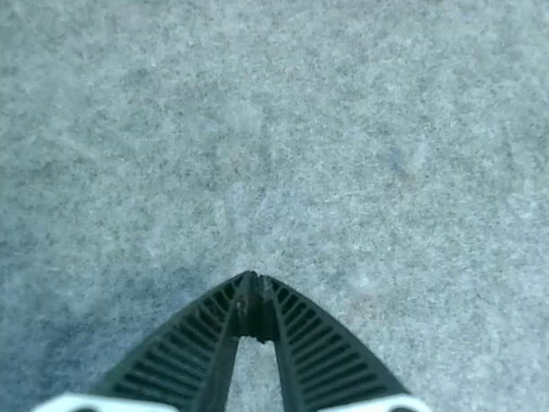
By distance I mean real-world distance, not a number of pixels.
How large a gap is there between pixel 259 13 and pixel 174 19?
0.041 meters

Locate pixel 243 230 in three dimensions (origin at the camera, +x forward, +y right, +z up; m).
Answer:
(0.161, -0.012, -0.010)

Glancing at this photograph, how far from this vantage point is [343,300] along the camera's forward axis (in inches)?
6.07

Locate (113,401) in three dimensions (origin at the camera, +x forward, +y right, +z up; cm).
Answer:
(7.6, -3.0, -3.6)

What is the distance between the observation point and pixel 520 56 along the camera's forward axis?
198 millimetres

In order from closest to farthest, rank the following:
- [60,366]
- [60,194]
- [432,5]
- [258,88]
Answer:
[60,366] < [60,194] < [258,88] < [432,5]

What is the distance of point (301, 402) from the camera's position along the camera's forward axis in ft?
0.259

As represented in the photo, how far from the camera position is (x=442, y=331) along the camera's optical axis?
0.152 meters

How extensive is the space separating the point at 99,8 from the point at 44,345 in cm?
15.1

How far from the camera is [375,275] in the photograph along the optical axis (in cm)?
15.8

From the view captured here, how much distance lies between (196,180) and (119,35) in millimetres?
82

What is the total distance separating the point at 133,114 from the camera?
6.91 inches

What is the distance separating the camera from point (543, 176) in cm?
17.7

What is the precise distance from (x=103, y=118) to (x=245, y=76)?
0.064 meters

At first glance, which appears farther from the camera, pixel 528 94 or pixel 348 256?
pixel 528 94

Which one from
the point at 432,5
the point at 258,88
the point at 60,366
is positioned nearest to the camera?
the point at 60,366

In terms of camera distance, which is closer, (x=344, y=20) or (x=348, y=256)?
(x=348, y=256)

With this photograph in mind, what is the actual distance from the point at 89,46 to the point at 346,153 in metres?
0.126

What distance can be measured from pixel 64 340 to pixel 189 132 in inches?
3.65

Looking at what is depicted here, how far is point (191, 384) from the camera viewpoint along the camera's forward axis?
0.275 ft

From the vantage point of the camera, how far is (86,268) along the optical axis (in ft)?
0.502

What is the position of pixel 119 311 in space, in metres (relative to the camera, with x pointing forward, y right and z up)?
(0.149, -0.057, -0.038)

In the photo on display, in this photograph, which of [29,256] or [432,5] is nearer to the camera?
[29,256]
